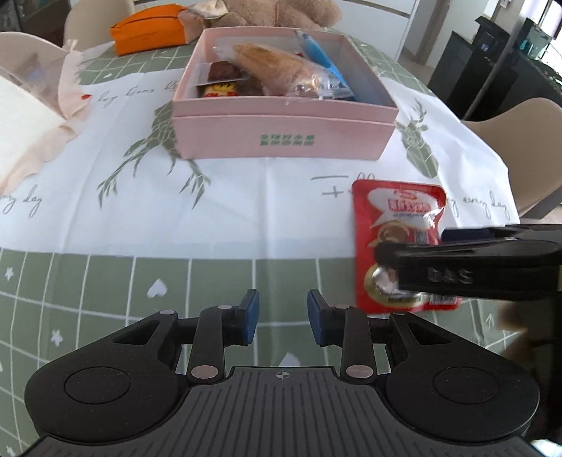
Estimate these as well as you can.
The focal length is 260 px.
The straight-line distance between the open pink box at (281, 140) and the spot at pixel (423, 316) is 19.5 cm.
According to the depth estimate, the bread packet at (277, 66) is 20.6 cm from the camera.
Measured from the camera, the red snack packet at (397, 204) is 21.5 cm away.
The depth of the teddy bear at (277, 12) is 31.5 cm.
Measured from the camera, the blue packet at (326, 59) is 22.1 cm away.
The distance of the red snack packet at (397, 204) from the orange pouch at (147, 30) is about 48.5 cm.
